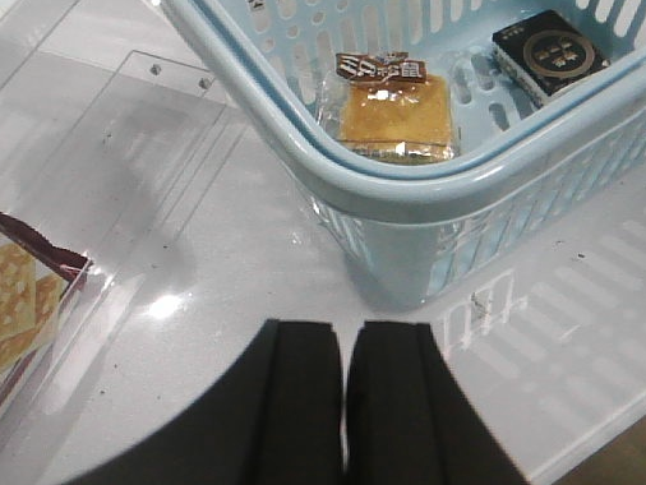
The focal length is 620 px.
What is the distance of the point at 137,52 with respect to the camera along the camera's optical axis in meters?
0.537

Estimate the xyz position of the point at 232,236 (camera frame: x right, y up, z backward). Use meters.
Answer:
(-0.063, 0.004, -0.439)

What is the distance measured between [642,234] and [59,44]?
1.620 feet

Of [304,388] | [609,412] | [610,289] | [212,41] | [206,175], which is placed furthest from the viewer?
[206,175]

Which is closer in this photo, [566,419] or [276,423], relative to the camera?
[276,423]

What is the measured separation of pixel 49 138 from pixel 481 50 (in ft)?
1.140

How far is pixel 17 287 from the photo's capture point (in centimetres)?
37.6

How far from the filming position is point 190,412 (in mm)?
84

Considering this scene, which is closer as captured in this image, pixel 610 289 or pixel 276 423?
pixel 276 423

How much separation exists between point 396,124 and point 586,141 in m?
0.173

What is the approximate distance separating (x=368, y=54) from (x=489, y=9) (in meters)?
0.133

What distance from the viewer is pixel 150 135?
49.2 cm

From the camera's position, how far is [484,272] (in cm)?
40.0

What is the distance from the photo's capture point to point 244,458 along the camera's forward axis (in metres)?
0.074

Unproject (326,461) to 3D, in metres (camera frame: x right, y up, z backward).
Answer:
(0.000, -0.027, -0.079)

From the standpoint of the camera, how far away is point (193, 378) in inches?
15.44

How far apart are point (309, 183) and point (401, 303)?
16.8 cm

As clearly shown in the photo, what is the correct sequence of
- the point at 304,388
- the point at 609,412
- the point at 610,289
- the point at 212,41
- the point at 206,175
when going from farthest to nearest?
the point at 206,175
the point at 610,289
the point at 609,412
the point at 212,41
the point at 304,388

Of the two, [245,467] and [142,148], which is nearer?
[245,467]

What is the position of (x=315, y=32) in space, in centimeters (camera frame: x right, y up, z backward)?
(-0.5, 13.8, -40.9)

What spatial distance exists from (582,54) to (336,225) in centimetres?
21.8

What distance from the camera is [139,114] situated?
19.85 inches

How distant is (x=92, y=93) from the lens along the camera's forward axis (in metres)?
0.522
